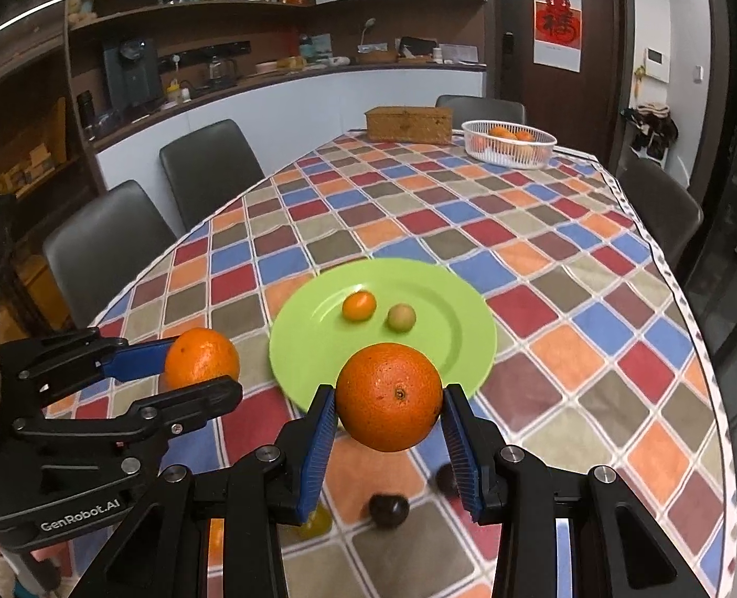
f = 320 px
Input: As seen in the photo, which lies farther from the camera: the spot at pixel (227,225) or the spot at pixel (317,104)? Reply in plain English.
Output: The spot at pixel (317,104) is the farther one.
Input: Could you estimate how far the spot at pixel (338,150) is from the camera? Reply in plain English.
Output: I'd estimate 0.860 m.
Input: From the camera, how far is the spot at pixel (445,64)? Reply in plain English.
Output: It's 1.484 m away.
